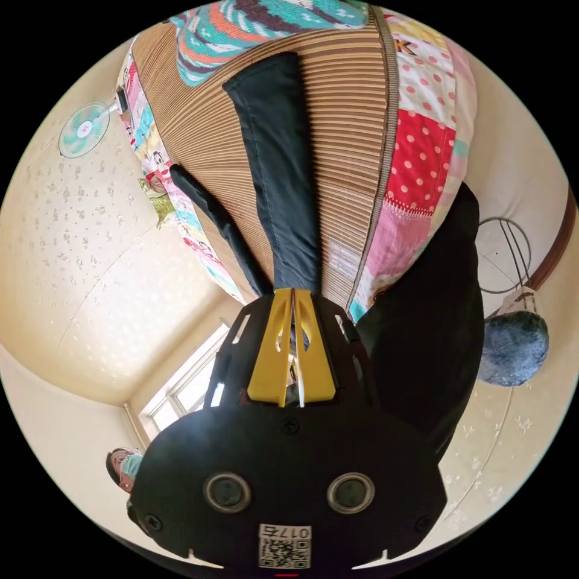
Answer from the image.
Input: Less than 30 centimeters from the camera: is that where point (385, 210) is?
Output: Yep
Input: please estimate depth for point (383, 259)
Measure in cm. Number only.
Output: 19
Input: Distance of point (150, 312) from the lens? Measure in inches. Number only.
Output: 49
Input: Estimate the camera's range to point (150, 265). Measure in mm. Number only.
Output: 1072
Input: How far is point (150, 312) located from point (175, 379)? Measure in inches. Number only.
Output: 34
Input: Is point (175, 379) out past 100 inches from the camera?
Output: Nope
